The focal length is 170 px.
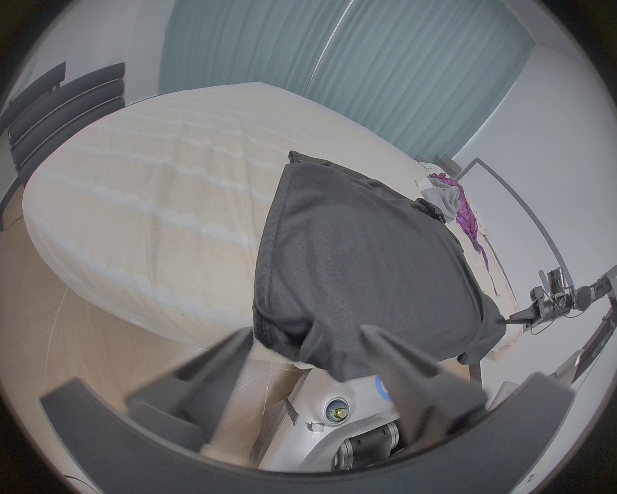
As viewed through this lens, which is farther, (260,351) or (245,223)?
(245,223)

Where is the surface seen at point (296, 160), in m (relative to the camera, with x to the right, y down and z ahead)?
(-0.021, -0.160, 0.288)

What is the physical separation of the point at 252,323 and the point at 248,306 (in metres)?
0.01

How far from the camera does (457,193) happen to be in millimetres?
523

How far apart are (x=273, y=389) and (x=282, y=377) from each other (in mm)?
50

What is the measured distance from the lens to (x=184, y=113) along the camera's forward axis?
26.9 centimetres

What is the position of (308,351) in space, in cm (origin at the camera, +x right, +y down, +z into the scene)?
(0.0, 9.0, 13.0)

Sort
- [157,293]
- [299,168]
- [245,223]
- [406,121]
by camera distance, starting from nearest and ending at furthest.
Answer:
[157,293] < [245,223] < [299,168] < [406,121]

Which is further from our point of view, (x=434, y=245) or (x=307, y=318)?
(x=434, y=245)

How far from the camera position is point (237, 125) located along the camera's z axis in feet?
0.99

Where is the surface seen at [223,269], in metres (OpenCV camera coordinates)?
(-0.077, 0.021, 0.142)

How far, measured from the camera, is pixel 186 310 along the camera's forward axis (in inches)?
4.67

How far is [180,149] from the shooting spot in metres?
0.20

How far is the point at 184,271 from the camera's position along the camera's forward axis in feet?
0.41

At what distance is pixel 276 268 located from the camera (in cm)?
15.8

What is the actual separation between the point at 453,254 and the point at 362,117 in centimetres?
151.8

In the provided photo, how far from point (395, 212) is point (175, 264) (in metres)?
0.39

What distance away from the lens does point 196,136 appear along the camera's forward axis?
0.749 feet

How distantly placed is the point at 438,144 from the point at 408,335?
213.8 centimetres

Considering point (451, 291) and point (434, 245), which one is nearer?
point (451, 291)

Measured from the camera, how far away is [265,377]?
1.357 ft

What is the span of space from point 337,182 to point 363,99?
1.54 metres

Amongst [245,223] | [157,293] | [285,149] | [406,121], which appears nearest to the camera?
[157,293]
